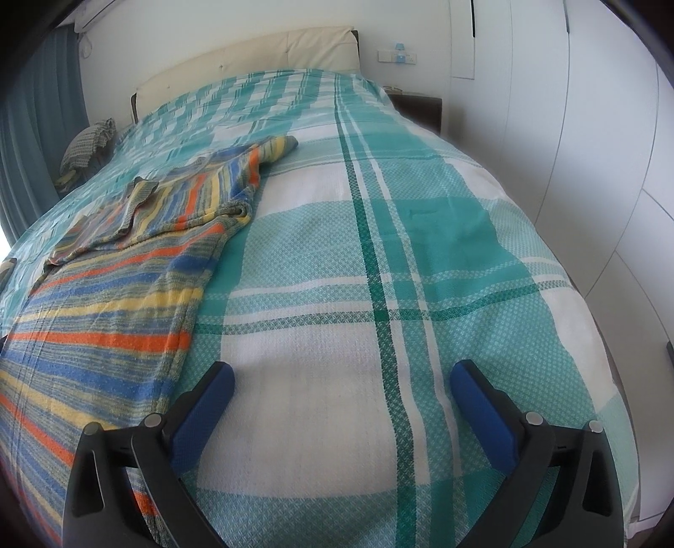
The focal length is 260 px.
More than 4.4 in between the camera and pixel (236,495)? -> No
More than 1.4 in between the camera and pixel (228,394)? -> Yes
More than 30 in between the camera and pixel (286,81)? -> Yes
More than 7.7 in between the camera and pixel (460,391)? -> No
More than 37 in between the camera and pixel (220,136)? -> No
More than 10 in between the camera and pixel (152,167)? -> Yes
